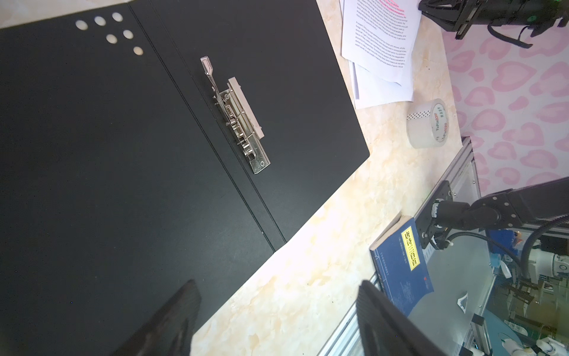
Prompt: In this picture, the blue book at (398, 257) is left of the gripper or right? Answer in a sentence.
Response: From the hand's current position, the blue book at (398, 257) is to the right.

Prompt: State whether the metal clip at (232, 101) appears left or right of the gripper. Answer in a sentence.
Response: In the photo, the metal clip at (232, 101) is found to the left of the gripper.

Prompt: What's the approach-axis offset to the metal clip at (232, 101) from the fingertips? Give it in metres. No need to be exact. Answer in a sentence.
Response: The approach-axis offset between the TCP and the metal clip at (232, 101) is 0.18 metres.

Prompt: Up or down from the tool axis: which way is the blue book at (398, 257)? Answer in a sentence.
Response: For pointing at the blue book at (398, 257), the required vertical shift in the gripper's own frame is down.

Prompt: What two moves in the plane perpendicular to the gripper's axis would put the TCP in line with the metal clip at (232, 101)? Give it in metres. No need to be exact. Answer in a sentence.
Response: In the gripper frame, pointing the fingers straight at the metal clip at (232, 101) calls for a shift of 0.05 metres to the left and 0.06 metres up.

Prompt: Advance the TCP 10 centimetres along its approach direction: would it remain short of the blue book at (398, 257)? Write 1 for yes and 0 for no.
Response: 1

